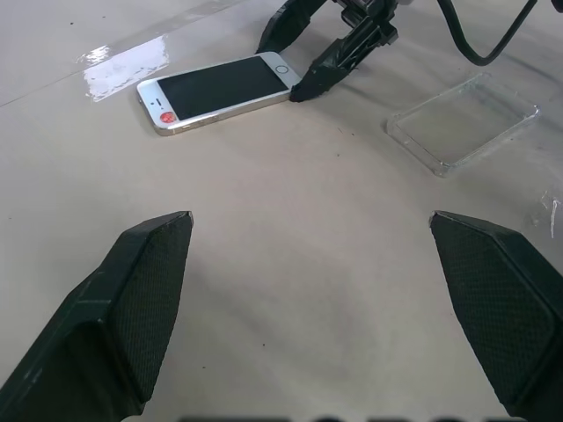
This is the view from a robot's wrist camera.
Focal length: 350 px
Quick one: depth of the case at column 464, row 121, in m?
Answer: 0.268
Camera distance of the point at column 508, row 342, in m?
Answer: 0.068
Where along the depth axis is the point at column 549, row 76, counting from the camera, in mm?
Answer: 312
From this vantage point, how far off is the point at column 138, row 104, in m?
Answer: 0.246
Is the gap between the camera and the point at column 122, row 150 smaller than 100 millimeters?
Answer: No.
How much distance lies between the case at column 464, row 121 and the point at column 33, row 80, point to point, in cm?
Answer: 32.7
